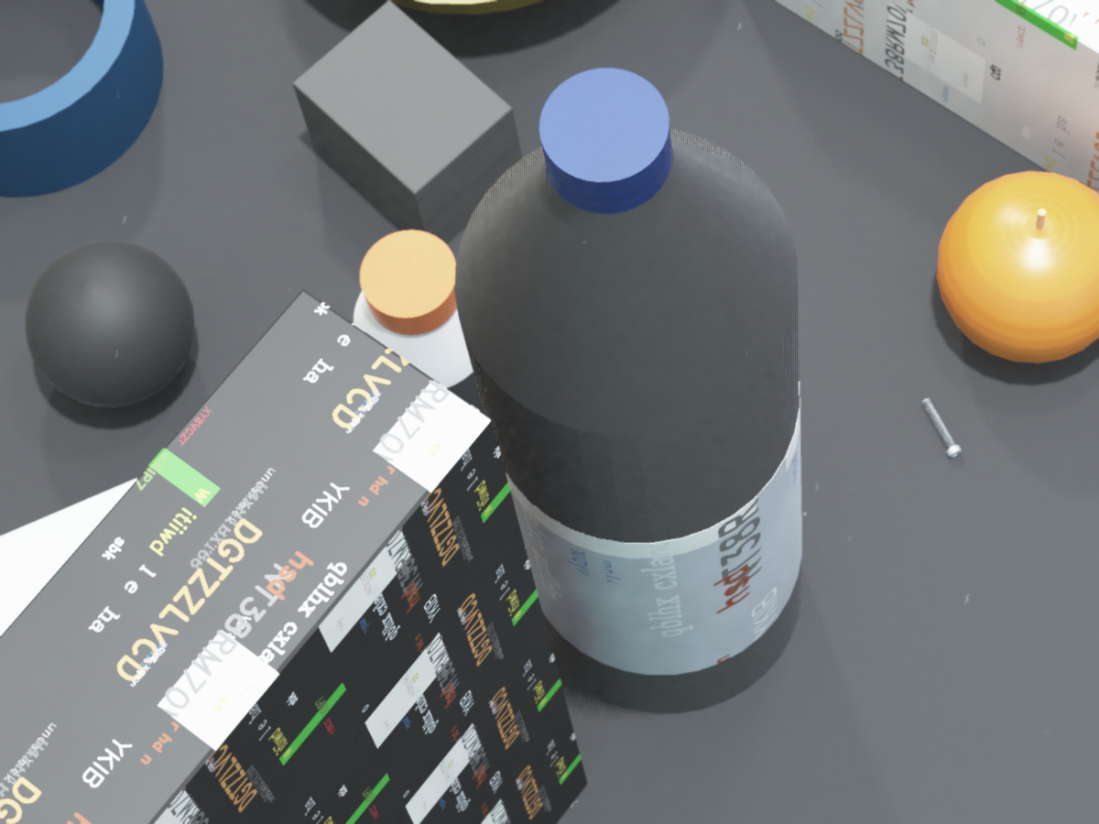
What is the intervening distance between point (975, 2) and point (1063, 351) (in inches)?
4.61

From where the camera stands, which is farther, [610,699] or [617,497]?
[610,699]

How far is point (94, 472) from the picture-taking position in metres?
0.981

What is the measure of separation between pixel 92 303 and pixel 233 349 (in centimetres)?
6.7

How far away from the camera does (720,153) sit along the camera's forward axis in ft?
2.399

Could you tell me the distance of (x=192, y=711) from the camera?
62.9 centimetres

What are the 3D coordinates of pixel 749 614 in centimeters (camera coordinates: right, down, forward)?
(6.1, 6.1, 86.9)

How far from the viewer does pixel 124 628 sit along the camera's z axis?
2.092 ft

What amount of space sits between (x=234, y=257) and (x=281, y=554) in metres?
0.381

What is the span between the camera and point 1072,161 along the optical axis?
0.977 m

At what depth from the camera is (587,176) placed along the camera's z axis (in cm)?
65.7

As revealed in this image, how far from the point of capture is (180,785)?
0.622 meters

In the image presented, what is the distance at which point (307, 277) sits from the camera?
39.51 inches

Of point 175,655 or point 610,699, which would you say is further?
point 610,699

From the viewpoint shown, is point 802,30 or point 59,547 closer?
point 59,547

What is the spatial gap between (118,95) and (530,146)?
0.145 m

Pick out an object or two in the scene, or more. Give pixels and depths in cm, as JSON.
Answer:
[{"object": "bottle", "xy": [643, 395], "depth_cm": 70.9}, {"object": "block", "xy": [408, 124], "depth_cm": 97.0}]

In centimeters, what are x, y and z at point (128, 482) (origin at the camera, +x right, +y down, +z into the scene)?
(-13.7, 2.3, 93.8)
